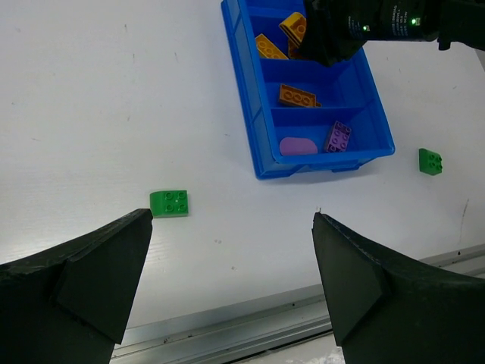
Do the jaws appear to the left of the brown lego at 292,96? (Y/N) -> Y
In the picture, would the green lego at 167,204 be moved right or left to get to the brown lego at 292,96? -> right
Tell me whether the brown lego at 292,96 needs to go down or up in the image to reach the green lego at 167,204. -> down
